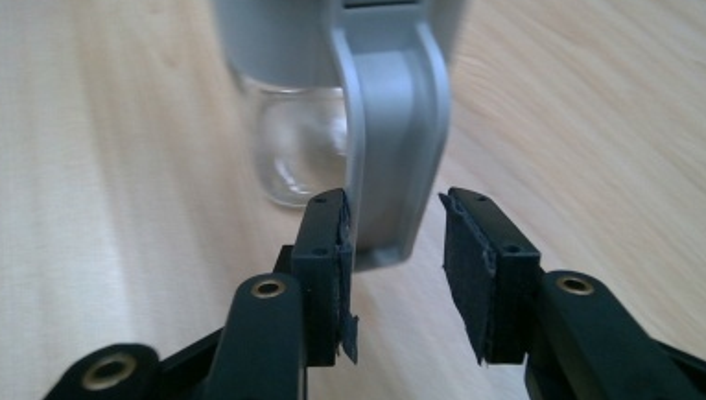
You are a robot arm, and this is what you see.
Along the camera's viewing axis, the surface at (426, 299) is 153 mm out.
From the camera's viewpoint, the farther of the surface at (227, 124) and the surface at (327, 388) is the surface at (227, 124).
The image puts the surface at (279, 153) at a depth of 184 mm.
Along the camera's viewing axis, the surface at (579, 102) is 217 mm out.
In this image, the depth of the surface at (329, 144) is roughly 189 mm.
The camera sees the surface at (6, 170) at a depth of 171 mm.
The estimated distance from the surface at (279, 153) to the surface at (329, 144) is 23 mm.
